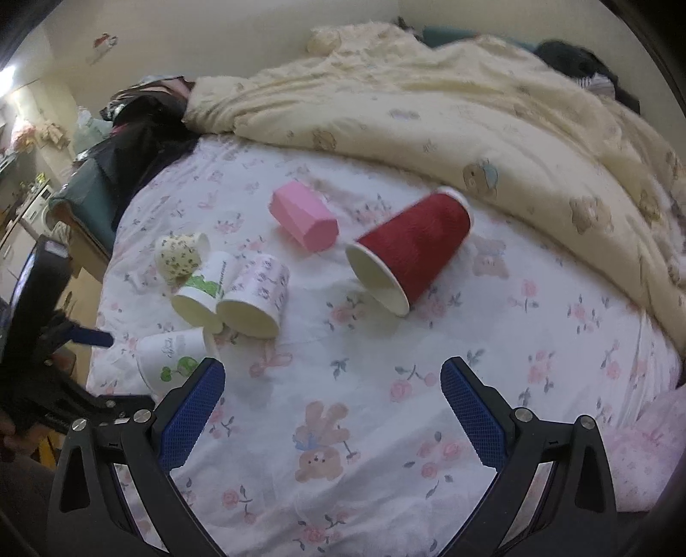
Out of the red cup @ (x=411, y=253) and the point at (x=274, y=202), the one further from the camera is the point at (x=274, y=202).
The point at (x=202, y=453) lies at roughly 210 mm from the camera.
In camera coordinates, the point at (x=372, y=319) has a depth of 268 mm.
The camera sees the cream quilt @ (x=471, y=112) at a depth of 349 mm.
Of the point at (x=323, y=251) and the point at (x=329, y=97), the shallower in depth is the point at (x=323, y=251).
